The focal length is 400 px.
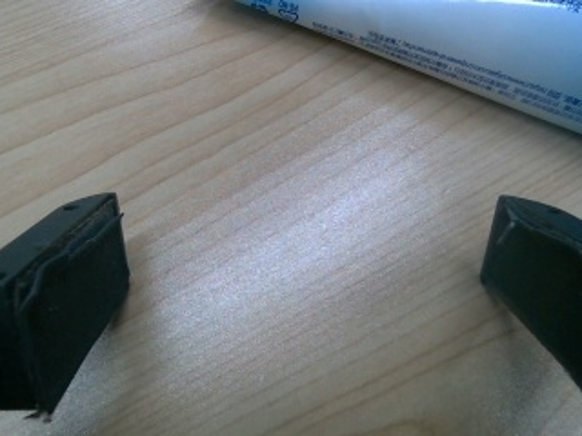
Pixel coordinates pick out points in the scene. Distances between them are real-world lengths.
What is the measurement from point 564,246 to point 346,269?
0.160 feet

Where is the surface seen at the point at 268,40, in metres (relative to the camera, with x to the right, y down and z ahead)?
(-0.008, -0.060, 0.133)

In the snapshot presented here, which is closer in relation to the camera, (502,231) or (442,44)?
(502,231)

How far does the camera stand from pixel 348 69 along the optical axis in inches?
5.11

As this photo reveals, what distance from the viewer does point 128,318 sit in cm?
9.5

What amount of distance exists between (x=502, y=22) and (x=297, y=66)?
0.06 metres

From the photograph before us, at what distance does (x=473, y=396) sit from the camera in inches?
3.66

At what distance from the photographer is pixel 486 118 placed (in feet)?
0.41

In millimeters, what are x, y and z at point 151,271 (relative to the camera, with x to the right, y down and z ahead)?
(-36, 14, 100)

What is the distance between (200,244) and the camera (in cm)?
10.4

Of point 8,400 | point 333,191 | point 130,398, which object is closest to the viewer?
point 8,400

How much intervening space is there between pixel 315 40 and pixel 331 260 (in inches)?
3.07

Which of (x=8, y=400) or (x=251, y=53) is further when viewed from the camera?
(x=251, y=53)

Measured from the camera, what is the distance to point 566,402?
0.307ft

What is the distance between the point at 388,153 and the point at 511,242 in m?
0.05

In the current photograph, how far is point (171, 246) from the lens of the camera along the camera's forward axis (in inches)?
4.07

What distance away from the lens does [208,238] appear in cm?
10.5
